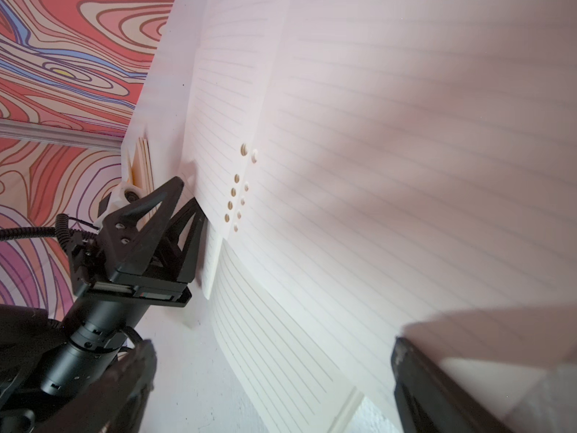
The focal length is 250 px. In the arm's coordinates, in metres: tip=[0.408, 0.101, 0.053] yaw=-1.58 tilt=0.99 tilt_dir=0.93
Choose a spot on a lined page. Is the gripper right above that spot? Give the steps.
Lined page: at (303, 397)
Going straight down, the gripper lands at: (338, 329)
Error right in the picture ≈ -0.028 m
Error up in the picture ≈ -0.044 m
Picture right, in the arm's axes = (cos(yaw), sin(yaw)) = (cos(-1.58), sin(-1.58)) = (-0.009, -1.000)
Picture up, in the arm's axes = (-sin(yaw), cos(yaw)) = (1.000, -0.009)
Move = error right × picture right + error up × picture up = -0.028 × (-0.009, -1.000) + (-0.044) × (1.000, -0.009) = (-0.044, 0.028) m
Goal = tip + move = (0.408, 0.101) + (-0.044, 0.028) = (0.364, 0.129) m
Length of the move = √((-0.044)² + 0.028²) = 0.052 m
Lined up (within 0.02 m)? 0.052 ≥ 0.02, so no
